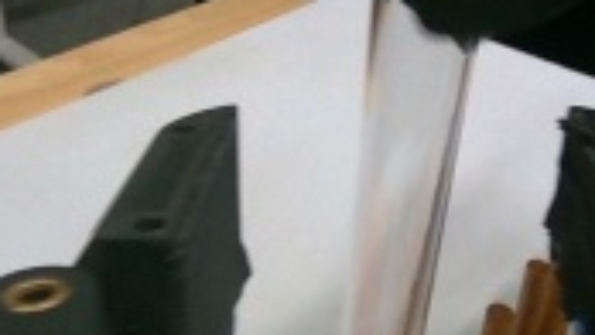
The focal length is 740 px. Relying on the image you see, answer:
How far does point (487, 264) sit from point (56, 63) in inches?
14.71

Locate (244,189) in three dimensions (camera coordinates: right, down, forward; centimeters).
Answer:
(-3.0, 1.2, 42.8)

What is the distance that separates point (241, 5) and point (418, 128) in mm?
618

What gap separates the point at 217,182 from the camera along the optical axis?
91 mm

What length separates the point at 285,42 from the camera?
58.9cm

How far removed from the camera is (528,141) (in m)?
0.486

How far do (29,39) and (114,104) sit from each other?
162.3 centimetres

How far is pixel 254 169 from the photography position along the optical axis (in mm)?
445

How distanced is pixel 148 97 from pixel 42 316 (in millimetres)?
450

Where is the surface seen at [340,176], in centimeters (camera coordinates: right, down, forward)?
(2.6, 0.5, 44.3)

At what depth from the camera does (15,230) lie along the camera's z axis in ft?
1.276

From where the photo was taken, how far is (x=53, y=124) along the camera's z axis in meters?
0.474

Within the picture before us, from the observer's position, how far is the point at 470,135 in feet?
1.607

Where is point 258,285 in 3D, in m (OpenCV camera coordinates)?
(-0.019, 0.057, 0.364)

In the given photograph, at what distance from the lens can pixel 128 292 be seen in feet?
0.253

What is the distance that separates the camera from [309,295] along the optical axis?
360mm

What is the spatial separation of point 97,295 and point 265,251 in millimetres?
314

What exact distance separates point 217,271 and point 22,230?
32.7cm
